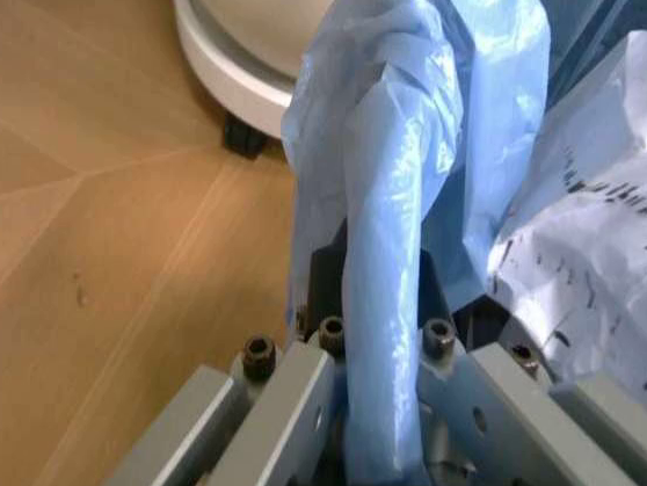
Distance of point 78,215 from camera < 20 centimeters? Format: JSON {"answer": false}
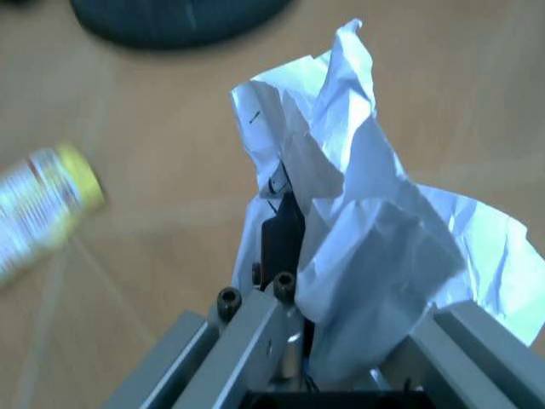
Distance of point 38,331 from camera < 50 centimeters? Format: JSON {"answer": true}
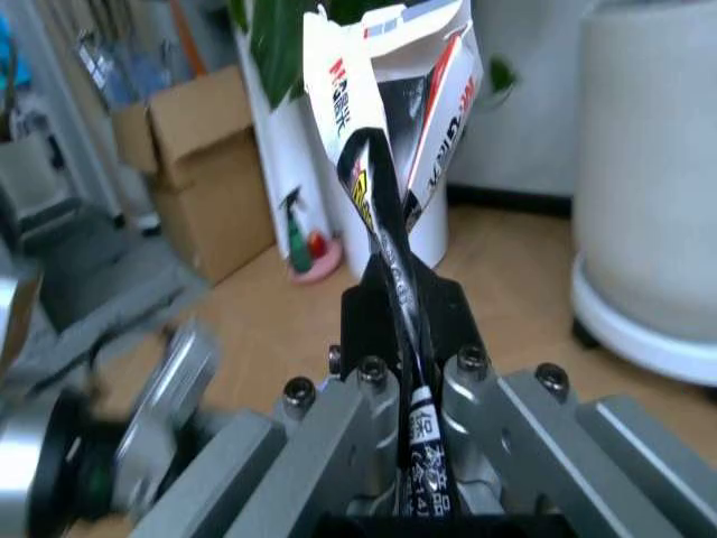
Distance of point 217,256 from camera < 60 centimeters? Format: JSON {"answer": false}
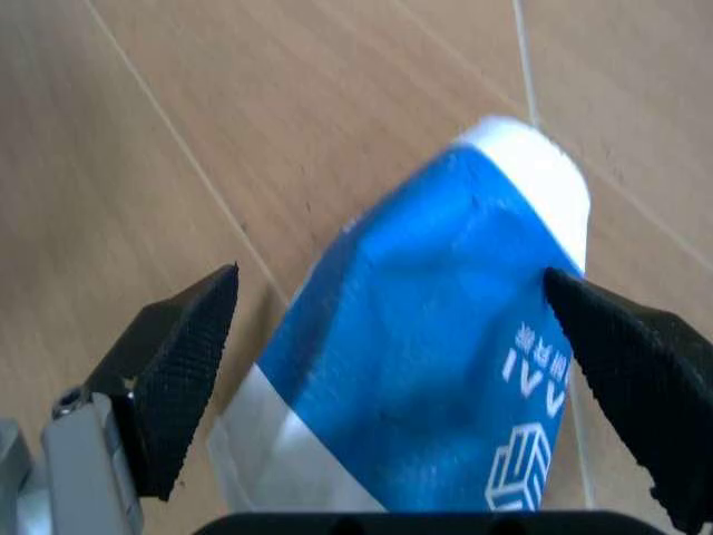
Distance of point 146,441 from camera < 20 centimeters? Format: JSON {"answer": true}
